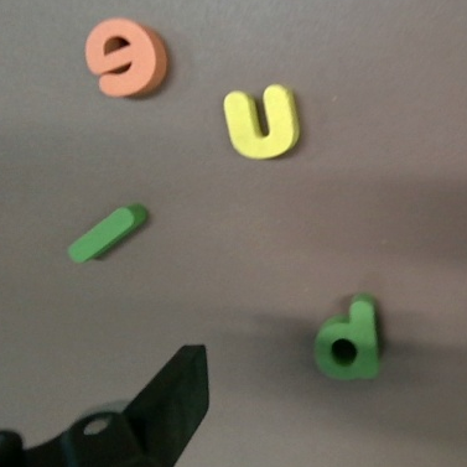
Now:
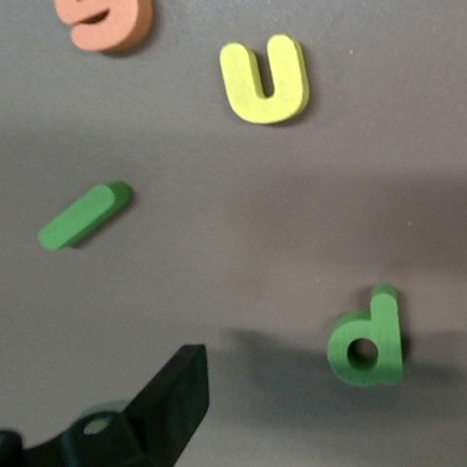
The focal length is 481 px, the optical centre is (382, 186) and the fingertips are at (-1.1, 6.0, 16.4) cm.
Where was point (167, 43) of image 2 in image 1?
[179, 89]
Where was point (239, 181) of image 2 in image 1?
[240, 205]
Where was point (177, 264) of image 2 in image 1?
[186, 274]
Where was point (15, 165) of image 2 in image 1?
[48, 190]
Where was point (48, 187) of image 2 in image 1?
[77, 209]
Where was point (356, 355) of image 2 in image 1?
[338, 352]
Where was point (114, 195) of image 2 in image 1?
[133, 215]
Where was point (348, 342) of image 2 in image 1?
[332, 342]
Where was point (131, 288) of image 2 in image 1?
[147, 294]
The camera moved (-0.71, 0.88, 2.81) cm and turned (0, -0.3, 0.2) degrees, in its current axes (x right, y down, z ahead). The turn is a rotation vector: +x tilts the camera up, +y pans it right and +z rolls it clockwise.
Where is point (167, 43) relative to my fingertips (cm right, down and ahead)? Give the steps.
Match in image 1: (179, 89)
Lens distortion: small
Corrected for the turn = (179, 89) rotated by (0, 0.3, -0.2) degrees = (182, 90)
Parallax in y = 90 − 43 = 47 px
Pixels from centre = 90 − 186 = -96 px
Depth = (focal length × move down − pixels from centre × move ahead) ÷ parallax = (481 × 0.88 − (-96) × 2.81) ÷ 47 = (423.28 − (-269.76)) ÷ 47 = 693.04 ÷ 47 = 14.7 cm
Right of the camera = (x − centre x) × depth ÷ focal length = (167 − 382) × 14.7 ÷ 481 = -6.6 cm
Down from the camera = (y − centre y) × depth ÷ focal length = (43 − 186) × 14.7 ÷ 481 = -4.4 cm
Offset = (right, down, depth) − fingertips = (-6.6, -4.4, 14.7) − (-1.1, 6.0, 16.4) = (-5.5, -10.4, -1.7) cm
Between the fingers? no
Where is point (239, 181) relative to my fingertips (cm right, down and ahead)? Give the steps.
Match in image 1: (240, 205)
Lens distortion: small
Corrected for the turn = (240, 205) rotated by (0, 0.3, -0.2) degrees = (243, 205)
Parallax in y = 205 − 181 = 24 px
Pixels from centre = 205 − 186 = 19 px
Depth = (focal length × move down − pixels from centre × move ahead) ÷ parallax = (481 × 0.88 − 19 × 2.81) ÷ 24 = (423.28 − 53.39) ÷ 24 = 369.89 ÷ 24 = 15.4 cm
Right of the camera = (x − centre x) × depth ÷ focal length = (239 − 382) × 15.4 ÷ 481 = -4.6 cm
Down from the camera = (y − centre y) × depth ÷ focal length = (181 − 186) × 15.4 ÷ 481 = -0.2 cm
Offset = (right, down, depth) − fingertips = (-4.6, -0.2, 15.4) − (-1.1, 6.0, 16.4) = (-3.5, -6.2, -1.0) cm
Between the fingers? no
